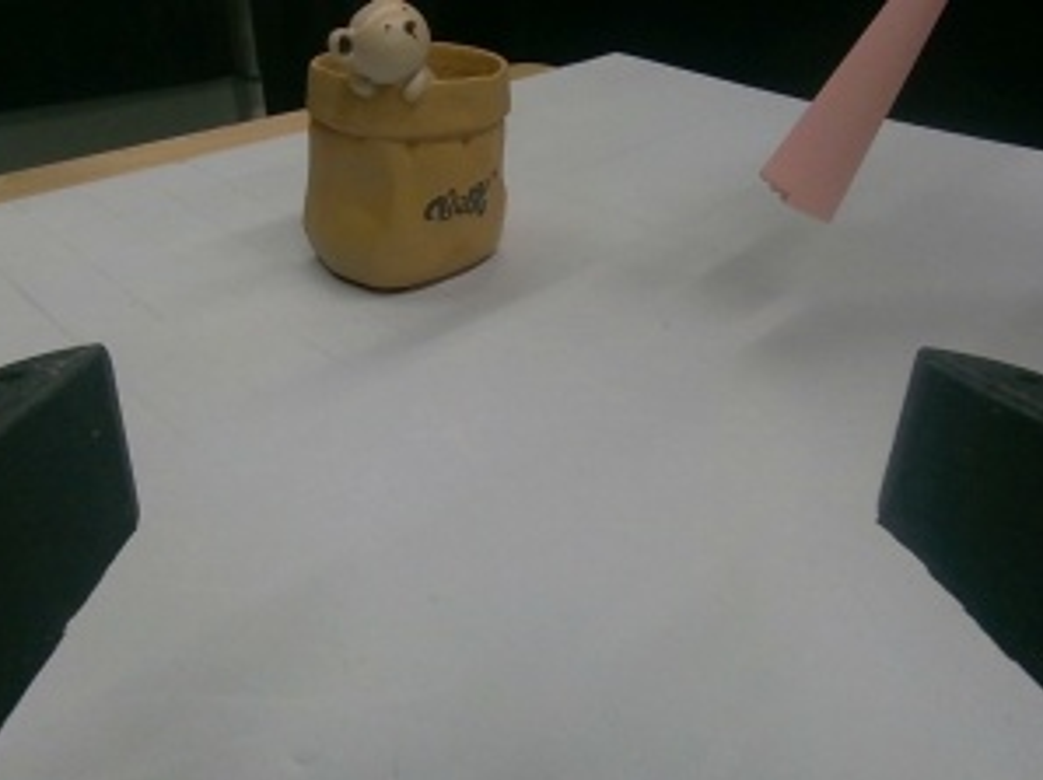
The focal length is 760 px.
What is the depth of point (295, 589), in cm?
18.3
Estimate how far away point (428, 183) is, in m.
0.282
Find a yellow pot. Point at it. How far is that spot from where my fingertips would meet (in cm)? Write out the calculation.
Where the fingertips would meet: at (504, 388), depth: about 10.8 cm
Yellow pot: at (407, 166), depth: about 27.5 cm
Forward = object depth - fingertip depth = 27.5 - 10.8 = 16.7 cm
Right of the fingertips: about -2.8 cm
Down from the fingertips: about -8.8 cm
Total distance = sqrt(forward^2 + right^2 + down^2) = sqrt(16.7^2 + (-2.8)^2 + (-8.8)^2) = 19.1 cm
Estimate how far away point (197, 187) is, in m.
0.388
